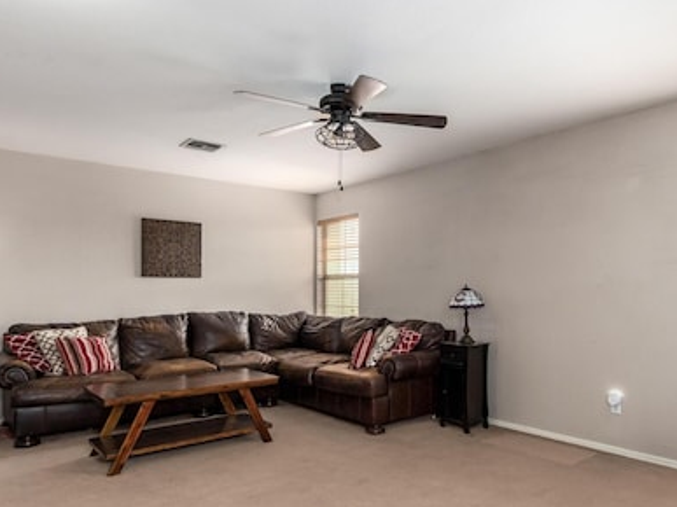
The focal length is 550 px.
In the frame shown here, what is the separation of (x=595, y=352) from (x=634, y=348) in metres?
0.31

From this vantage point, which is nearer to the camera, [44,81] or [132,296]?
[44,81]

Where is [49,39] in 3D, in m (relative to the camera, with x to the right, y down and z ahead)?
(-1.45, -1.09, 3.10)

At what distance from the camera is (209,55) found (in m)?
3.19

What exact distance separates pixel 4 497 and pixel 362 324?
3.44 meters

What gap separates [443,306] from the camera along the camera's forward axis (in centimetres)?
534

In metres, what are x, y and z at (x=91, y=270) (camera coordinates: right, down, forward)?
(-2.41, 0.18, 5.84)

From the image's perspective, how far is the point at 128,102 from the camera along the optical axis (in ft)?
13.2

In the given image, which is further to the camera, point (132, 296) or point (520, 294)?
point (132, 296)

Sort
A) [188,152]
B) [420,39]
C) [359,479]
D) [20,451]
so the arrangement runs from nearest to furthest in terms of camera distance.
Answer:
[420,39]
[359,479]
[20,451]
[188,152]

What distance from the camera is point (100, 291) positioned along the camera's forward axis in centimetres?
588

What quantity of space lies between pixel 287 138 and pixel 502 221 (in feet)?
6.53

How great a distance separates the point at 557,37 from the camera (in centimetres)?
273

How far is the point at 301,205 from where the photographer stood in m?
7.28

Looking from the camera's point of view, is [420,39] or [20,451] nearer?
[420,39]

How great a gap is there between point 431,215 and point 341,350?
1.80 meters

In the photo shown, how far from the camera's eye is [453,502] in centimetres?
294

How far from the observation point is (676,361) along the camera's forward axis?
3387 mm

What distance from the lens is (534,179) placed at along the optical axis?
4.46m

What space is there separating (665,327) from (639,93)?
159cm

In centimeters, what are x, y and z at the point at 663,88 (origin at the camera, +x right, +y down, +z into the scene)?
(208, -106, 329)

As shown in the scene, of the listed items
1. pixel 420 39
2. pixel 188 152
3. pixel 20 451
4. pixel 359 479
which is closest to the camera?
pixel 420 39

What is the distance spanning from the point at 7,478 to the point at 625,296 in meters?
4.32
